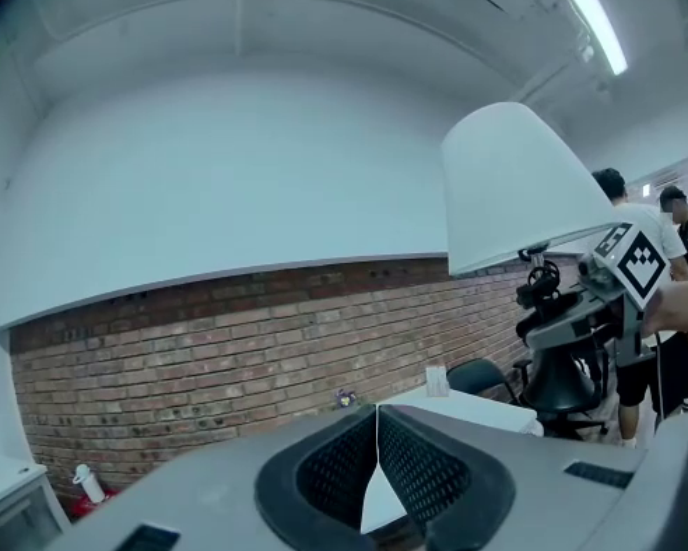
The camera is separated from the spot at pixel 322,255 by 86.2 centimeters.
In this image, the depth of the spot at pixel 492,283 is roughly 127.2 centimeters.
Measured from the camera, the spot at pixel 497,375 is 94.0 centimeters away.
